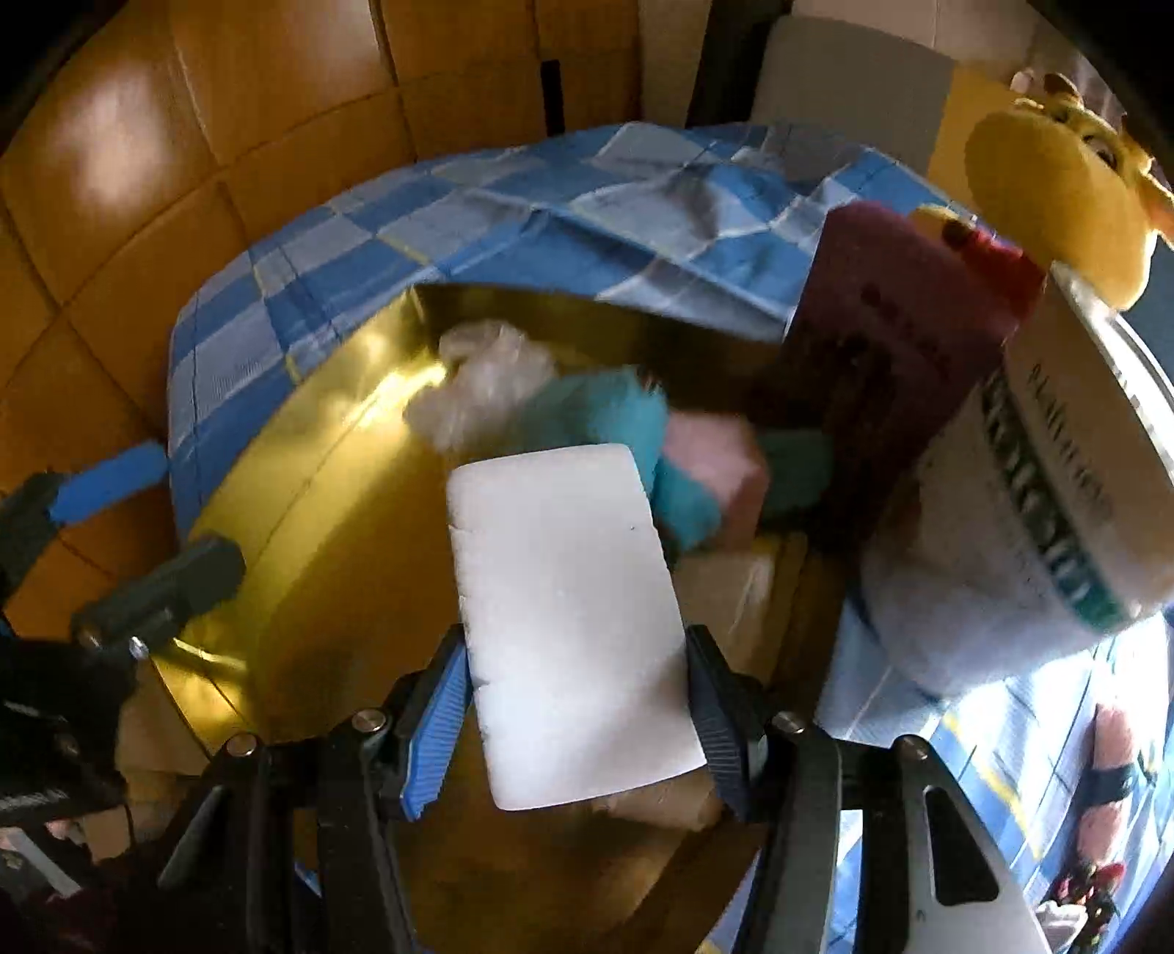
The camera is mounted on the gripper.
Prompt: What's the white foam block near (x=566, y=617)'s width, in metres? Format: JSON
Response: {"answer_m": 0.055}

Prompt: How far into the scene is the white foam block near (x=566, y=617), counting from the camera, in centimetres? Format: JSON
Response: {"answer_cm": 11.1}

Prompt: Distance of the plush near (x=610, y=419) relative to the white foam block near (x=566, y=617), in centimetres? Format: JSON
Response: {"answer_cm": 8.1}

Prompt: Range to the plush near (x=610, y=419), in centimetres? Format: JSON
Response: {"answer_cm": 16.2}

